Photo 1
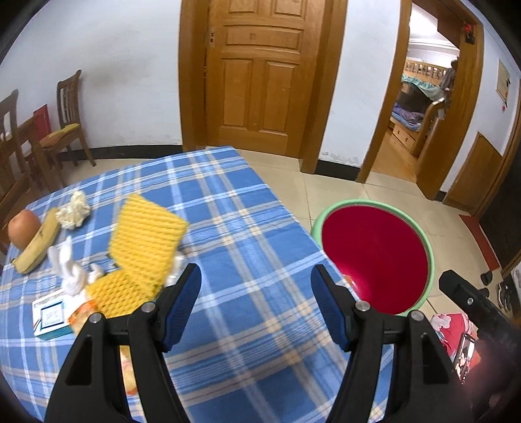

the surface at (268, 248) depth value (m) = 0.236
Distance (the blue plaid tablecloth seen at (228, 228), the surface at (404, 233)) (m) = 0.343
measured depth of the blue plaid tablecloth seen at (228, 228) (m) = 0.253
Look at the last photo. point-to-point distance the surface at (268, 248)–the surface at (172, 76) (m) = 1.317
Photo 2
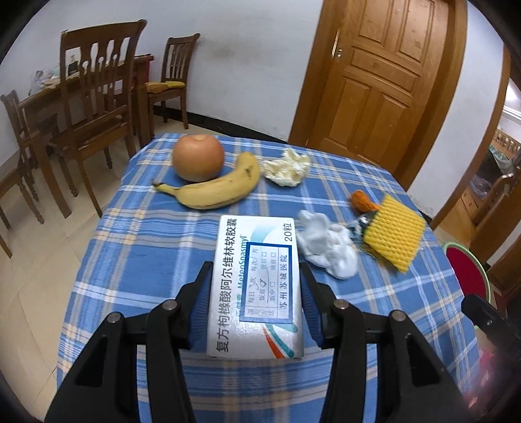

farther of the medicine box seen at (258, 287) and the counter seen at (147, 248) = counter
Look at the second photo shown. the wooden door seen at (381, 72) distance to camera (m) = 0.945
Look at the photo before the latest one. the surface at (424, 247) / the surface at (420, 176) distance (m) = 1.961
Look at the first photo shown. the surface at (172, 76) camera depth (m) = 0.970
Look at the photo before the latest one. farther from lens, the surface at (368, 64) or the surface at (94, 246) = surface at (368, 64)
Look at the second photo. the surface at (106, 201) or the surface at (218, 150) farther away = surface at (106, 201)
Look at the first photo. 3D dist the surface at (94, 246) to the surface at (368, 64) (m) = 1.433
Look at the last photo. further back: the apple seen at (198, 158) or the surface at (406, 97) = surface at (406, 97)
